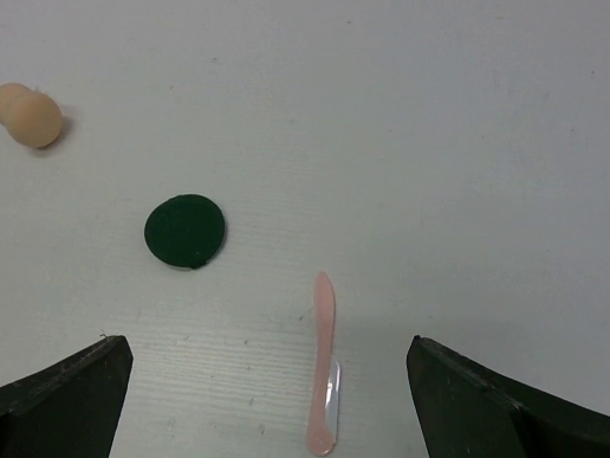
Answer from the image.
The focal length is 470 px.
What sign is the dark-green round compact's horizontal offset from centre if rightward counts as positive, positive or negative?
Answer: negative
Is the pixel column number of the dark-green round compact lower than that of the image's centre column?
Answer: yes
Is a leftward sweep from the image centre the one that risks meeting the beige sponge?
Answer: yes
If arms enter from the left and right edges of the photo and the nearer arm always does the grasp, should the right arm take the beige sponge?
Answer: no
